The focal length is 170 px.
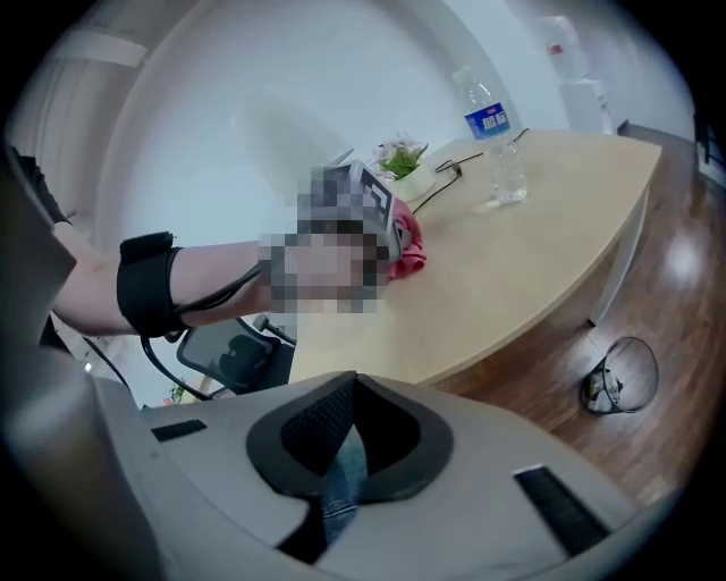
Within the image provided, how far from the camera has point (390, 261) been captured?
202 millimetres

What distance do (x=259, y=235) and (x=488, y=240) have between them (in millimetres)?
1207

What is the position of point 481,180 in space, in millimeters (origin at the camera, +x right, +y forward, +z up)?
(303, 324, 263)

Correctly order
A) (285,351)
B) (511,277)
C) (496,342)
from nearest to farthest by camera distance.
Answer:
(496,342)
(511,277)
(285,351)

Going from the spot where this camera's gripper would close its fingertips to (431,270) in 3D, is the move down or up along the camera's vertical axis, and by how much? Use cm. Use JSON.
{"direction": "up", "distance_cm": 8.0}

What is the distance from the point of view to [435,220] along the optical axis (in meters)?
0.340

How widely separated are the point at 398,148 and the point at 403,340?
49.3 centimetres

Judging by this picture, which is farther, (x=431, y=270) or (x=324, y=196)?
(x=431, y=270)

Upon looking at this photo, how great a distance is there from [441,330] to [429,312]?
33 millimetres

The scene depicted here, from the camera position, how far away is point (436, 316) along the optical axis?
20.0cm

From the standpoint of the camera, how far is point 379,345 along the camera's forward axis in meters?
0.225

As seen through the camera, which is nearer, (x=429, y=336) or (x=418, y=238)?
(x=429, y=336)

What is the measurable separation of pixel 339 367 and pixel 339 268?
6.29 inches

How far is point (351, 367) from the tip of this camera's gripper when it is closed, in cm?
13.6

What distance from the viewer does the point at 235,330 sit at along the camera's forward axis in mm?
937

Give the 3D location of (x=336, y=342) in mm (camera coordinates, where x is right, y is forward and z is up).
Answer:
(-38, 284, -93)

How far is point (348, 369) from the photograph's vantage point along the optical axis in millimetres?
228

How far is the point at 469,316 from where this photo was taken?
0.560 ft

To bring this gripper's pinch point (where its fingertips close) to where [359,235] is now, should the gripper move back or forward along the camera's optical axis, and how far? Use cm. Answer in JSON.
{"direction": "forward", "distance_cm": 6.1}

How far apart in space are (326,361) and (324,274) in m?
0.178

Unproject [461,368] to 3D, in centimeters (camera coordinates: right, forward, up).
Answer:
(10.5, 15.0, -8.2)

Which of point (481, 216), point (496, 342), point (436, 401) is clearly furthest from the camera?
point (481, 216)

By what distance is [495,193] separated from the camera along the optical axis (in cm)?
26.4

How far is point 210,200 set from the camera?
0.823 m

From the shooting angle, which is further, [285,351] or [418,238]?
[285,351]

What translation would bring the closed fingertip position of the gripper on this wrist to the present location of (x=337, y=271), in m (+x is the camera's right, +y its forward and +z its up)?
(-0.013, 0.053, 0.068)

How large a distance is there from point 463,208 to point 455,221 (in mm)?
49
